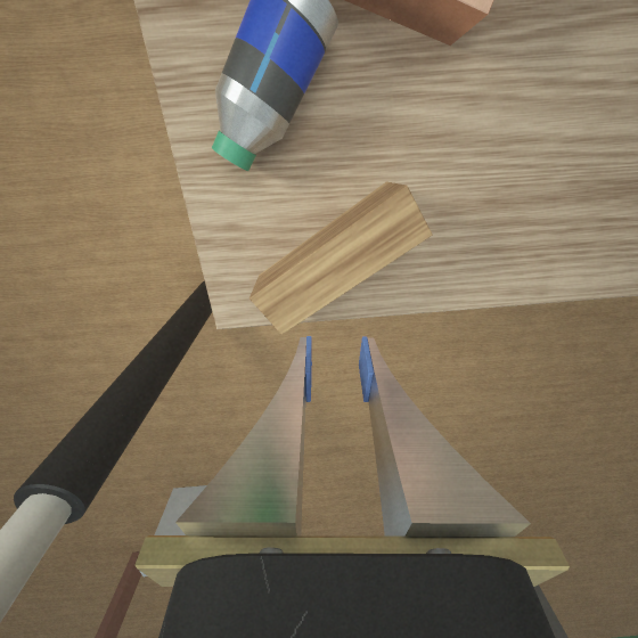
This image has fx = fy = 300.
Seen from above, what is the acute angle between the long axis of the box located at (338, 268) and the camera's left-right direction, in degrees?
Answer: About 35°.
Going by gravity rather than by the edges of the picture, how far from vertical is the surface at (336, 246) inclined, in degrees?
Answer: About 89°.
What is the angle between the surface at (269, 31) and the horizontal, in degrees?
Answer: About 10°.
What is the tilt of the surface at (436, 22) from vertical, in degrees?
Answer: About 0°.
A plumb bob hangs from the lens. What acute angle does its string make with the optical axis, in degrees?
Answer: About 27°.
